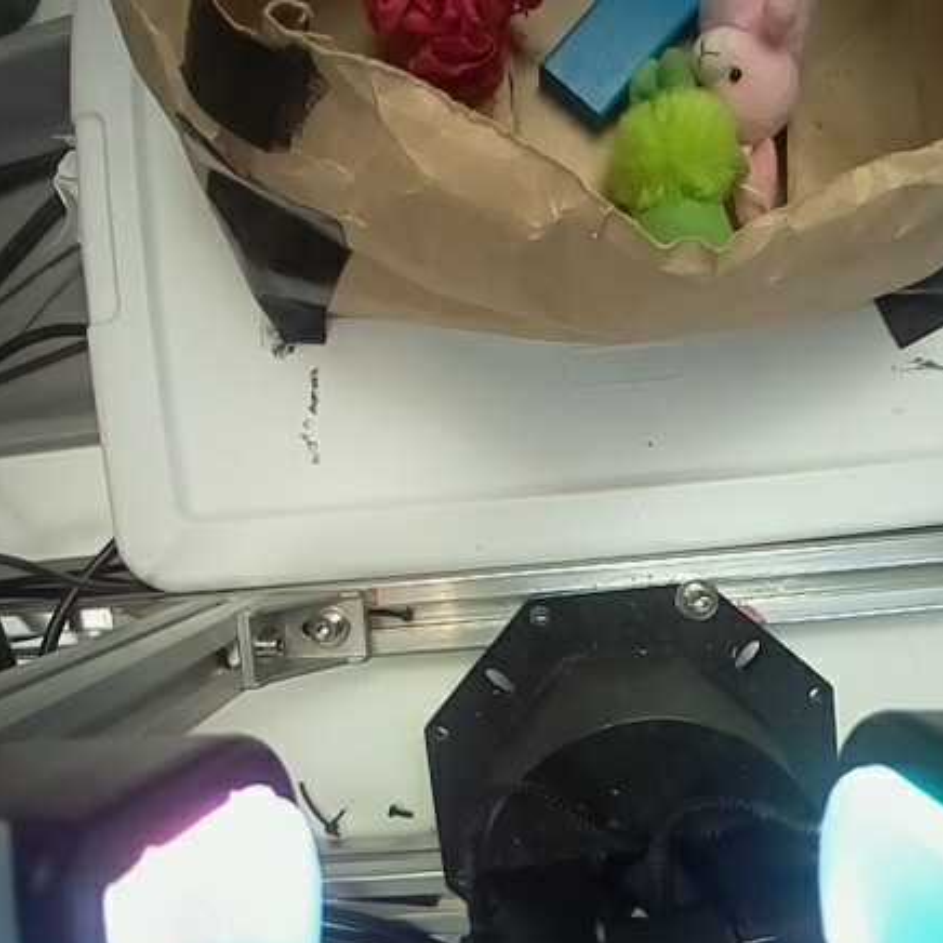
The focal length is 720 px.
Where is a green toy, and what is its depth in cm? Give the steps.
Location: (671, 150)
Edges: (613, 133), (747, 165)
Size in the image = √((747 - 613)² + (165 - 133)²) = 138 px
Physical size ≈ 5.0 cm
Depth = focal length · physical size / size in the image = 720 · 5.0 / 138 = 26.1 cm
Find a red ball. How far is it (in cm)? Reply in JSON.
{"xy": [437, 33], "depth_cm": 24.7}
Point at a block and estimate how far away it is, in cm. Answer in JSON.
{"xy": [617, 46], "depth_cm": 26.2}
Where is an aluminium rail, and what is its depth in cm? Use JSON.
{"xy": [753, 591], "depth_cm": 29.1}
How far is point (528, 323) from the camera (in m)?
0.202
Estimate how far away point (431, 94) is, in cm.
14.5
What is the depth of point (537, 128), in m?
0.278
